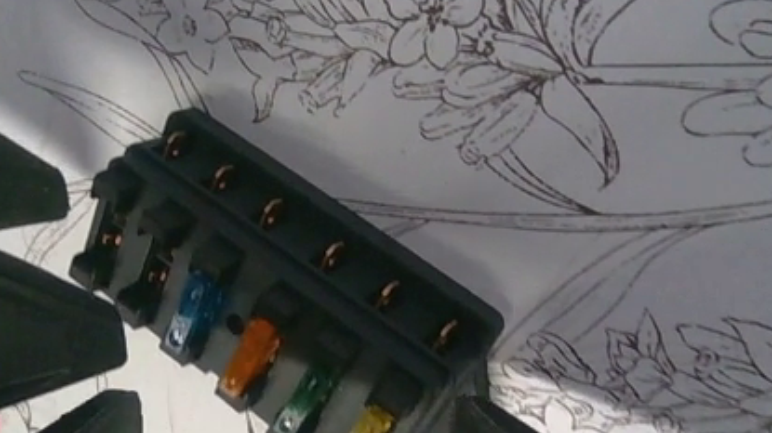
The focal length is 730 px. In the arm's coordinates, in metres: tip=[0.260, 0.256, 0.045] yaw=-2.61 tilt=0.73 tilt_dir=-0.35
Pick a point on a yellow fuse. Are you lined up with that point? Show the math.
Yellow fuse: pixel (376, 420)
Going straight down, the gripper lands at: (293, 398)
Error right in the image ~ 0.018 m
Error up in the image ~ 0.000 m
Image right, in the arm's axes = (cos(yaw), sin(yaw)) = (cos(-2.61), sin(-2.61)) = (-0.862, -0.507)
Image up, in the arm's axes = (-sin(yaw), cos(yaw)) = (0.507, -0.862)
Move = error right * image right + error up * image up = 0.018 * (-0.862, -0.507) + 0.000 * (0.507, -0.862) = (-0.016, -0.009) m
New position = tip + move = (0.260, 0.256) + (-0.016, -0.009) = (0.244, 0.247) m
Length of the move = sqrt((-0.016)**2 + (-0.009)**2) = 0.018 m
Lined up (within 0.02 m)? 0.018 < 0.02, so yes
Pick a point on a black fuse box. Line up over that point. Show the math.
Black fuse box: pixel (326, 331)
Going straight down, the gripper lands at: (293, 398)
Error right in the image ~ 0.005 m
Error up in the image ~ 0.014 m
Image right, in the arm's axes = (cos(yaw), sin(yaw)) = (cos(-2.61), sin(-2.61)) = (-0.862, -0.507)
Image up, in the arm's axes = (-sin(yaw), cos(yaw)) = (0.507, -0.862)
Move = error right * image right + error up * image up = 0.005 * (-0.862, -0.507) + 0.014 * (0.507, -0.862) = (0.003, -0.015) m
New position = tip + move = (0.260, 0.256) + (0.003, -0.015) = (0.263, 0.241) m
Length of the move = sqrt(0.003**2 + (-0.015)**2) = 0.015 m
Lined up before the move (within 0.02 m)? 0.015 < 0.02, so yes
